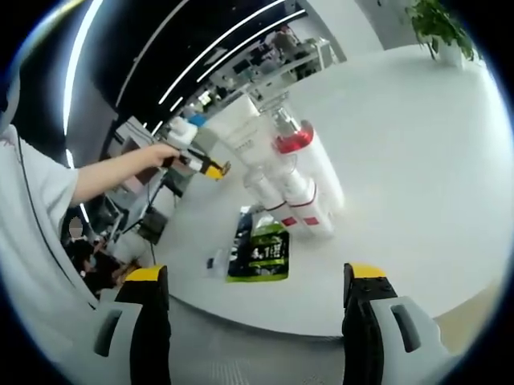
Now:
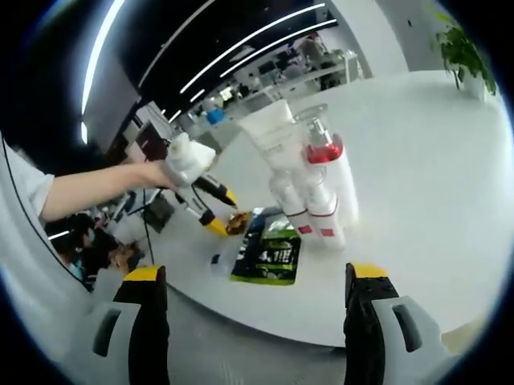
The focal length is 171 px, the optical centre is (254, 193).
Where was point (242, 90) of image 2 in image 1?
[219, 92]
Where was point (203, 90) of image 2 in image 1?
[181, 97]
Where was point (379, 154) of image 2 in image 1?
[359, 135]
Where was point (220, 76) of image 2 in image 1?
[197, 81]
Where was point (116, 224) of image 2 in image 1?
[114, 244]
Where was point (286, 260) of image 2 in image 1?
[277, 254]
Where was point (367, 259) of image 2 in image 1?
[358, 242]
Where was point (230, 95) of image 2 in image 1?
[208, 99]
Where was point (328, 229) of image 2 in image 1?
[312, 218]
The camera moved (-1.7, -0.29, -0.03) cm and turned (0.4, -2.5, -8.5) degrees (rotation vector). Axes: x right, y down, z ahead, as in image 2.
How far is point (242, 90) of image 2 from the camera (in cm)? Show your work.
Match in image 1: (219, 92)
Lens distortion: too large to triangulate
Estimated depth ≈ 401.8 cm
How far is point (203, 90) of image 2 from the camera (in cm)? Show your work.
Match in image 1: (181, 97)
Lens distortion: too large to triangulate
Estimated depth ≈ 394.0 cm
